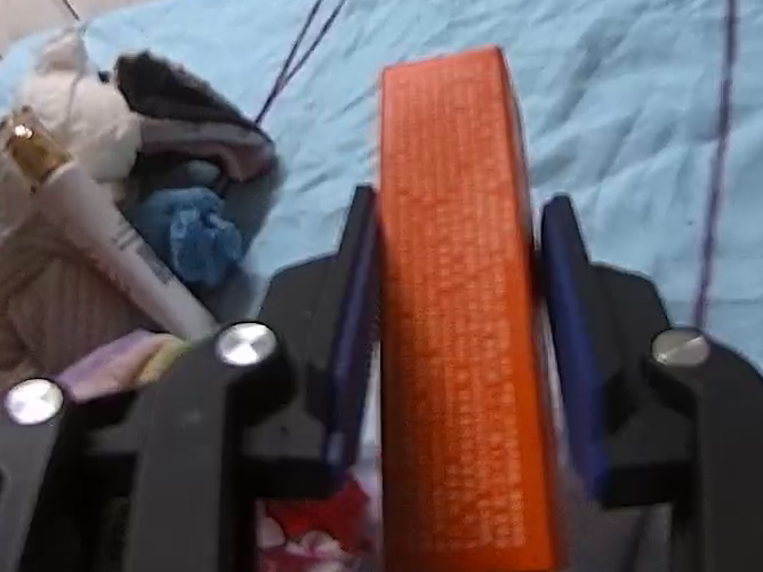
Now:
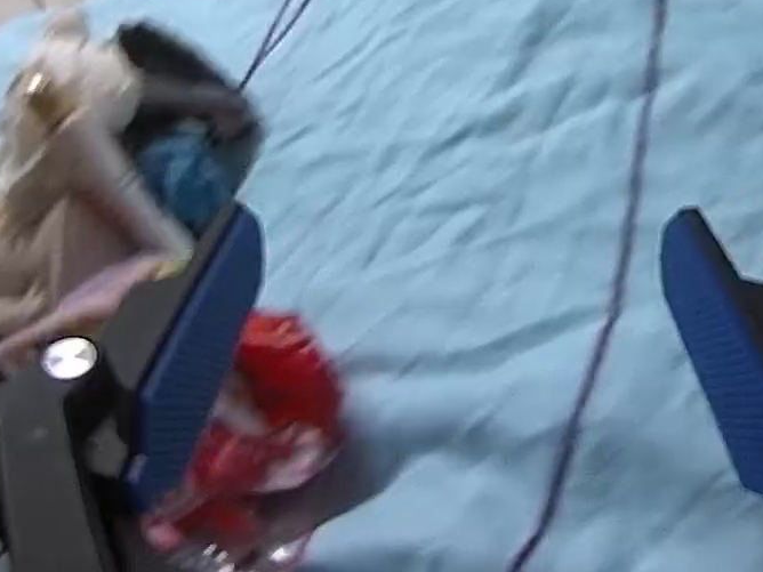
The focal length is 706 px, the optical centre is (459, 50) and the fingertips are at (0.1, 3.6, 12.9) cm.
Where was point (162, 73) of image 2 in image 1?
[164, 114]
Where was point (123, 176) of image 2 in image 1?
[120, 236]
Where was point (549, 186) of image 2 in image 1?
[609, 249]
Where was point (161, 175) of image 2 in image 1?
[166, 228]
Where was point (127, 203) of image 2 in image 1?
[125, 267]
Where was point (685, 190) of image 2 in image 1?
out of view
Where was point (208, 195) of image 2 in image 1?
[217, 253]
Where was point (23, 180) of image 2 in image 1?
[11, 239]
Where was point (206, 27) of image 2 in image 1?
[220, 51]
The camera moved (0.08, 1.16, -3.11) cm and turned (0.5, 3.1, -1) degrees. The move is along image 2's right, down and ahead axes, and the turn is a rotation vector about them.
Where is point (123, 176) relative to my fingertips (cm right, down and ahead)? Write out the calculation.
Same point in image 1: (120, 236)
Lens distortion: too large to triangulate
Estimated depth: about 19.2 cm
Right of the camera: about -10.1 cm
Down from the camera: about 3.8 cm
Offset = (right, down, depth) - fingertips = (-10.1, 3.8, 19.2) - (0.1, 3.6, 12.9) = (-10.2, 0.2, 6.3) cm
Between the fingers? no
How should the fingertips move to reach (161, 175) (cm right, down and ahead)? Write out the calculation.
Same point in image 1: (166, 228)
Lens distortion: too large to triangulate
Estimated depth: about 21.4 cm
Right of the camera: about -9.8 cm
Down from the camera: about 4.1 cm
Offset = (right, down, depth) - fingertips = (-9.8, 4.1, 21.4) - (0.1, 3.6, 12.9) = (-9.9, 0.5, 8.5) cm
Between the fingers? no
